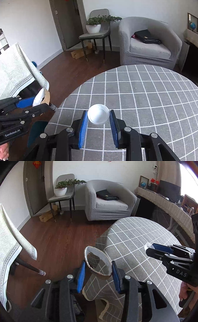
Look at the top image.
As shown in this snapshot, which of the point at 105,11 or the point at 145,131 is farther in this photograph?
the point at 105,11

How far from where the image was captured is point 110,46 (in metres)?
1.51

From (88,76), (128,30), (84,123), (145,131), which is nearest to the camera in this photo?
(84,123)

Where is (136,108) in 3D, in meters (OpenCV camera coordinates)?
(0.076, 0.056, 0.164)

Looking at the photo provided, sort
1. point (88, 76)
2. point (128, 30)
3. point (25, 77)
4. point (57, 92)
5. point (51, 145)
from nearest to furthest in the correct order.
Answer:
point (51, 145), point (25, 77), point (128, 30), point (57, 92), point (88, 76)

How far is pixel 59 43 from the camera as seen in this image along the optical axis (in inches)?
79.13

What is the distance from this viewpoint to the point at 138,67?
0.27m

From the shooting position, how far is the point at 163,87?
0.19m

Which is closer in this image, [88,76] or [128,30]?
[128,30]

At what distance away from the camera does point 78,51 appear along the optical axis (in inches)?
65.94

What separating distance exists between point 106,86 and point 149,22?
1334mm

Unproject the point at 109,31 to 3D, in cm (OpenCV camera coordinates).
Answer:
(15.3, -75.1, 121.2)

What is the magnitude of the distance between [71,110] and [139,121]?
0.467ft

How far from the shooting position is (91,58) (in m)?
1.51

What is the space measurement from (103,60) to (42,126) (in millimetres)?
1209

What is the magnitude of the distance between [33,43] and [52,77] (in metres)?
0.95

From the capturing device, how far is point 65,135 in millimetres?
63

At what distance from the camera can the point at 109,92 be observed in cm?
20.7

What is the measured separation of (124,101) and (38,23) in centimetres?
215.4

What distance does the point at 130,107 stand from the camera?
16.9cm

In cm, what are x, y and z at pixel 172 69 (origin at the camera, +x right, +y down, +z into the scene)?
(86.3, -15.4, 80.2)

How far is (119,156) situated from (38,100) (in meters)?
0.20

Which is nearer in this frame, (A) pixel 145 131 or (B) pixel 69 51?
(A) pixel 145 131
